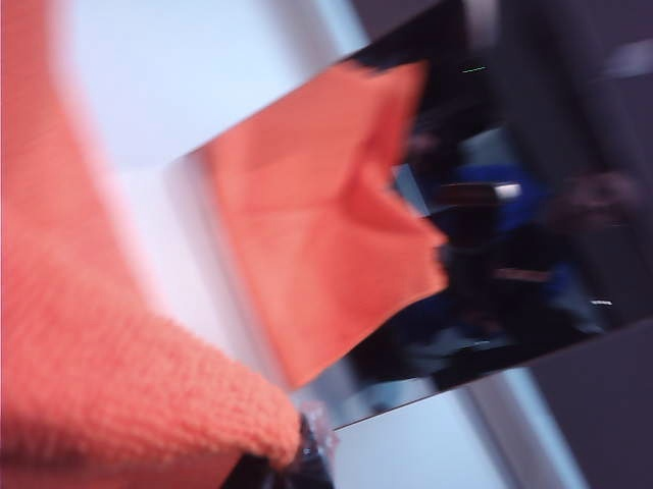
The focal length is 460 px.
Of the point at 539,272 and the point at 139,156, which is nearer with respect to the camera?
the point at 539,272

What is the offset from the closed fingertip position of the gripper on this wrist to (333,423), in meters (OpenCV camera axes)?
(0.009, 0.095, 0.246)

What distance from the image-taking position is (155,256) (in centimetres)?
27.8

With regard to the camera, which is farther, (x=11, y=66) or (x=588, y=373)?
(x=588, y=373)

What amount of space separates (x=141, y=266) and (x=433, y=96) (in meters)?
0.193

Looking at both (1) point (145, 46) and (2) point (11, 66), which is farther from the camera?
(1) point (145, 46)

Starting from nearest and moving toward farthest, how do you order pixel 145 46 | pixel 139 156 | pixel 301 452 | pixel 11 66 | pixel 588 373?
pixel 301 452, pixel 11 66, pixel 139 156, pixel 145 46, pixel 588 373

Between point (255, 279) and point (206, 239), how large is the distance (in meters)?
0.042

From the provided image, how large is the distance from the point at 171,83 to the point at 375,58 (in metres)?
0.164

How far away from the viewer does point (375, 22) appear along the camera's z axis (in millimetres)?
528

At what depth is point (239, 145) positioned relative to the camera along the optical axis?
284 mm

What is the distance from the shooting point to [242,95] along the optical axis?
401 millimetres

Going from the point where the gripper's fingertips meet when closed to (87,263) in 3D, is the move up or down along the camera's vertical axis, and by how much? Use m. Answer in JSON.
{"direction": "up", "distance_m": 0.027}

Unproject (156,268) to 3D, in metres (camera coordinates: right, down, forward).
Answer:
(-0.104, 0.015, 0.276)

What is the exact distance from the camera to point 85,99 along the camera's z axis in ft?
0.918

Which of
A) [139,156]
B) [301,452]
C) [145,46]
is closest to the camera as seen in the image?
[301,452]

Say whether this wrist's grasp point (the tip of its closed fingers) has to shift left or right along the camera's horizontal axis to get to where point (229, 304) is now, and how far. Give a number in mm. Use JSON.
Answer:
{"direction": "left", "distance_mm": 59}

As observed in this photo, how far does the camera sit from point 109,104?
11.50 inches

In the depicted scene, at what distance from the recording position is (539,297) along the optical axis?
261mm

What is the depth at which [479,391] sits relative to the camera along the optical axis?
539 millimetres

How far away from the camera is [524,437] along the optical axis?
23.23 inches

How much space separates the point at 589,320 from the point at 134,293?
0.247 metres

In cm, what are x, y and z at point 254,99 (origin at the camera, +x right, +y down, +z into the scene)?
(-6.9, -12.8, 41.2)

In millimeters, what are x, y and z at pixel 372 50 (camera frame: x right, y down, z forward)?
(22, -107, 258)

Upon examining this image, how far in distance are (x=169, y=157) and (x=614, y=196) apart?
0.266 meters

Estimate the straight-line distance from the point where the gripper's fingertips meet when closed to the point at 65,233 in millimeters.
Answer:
193

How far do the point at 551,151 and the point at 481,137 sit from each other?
0.037 meters
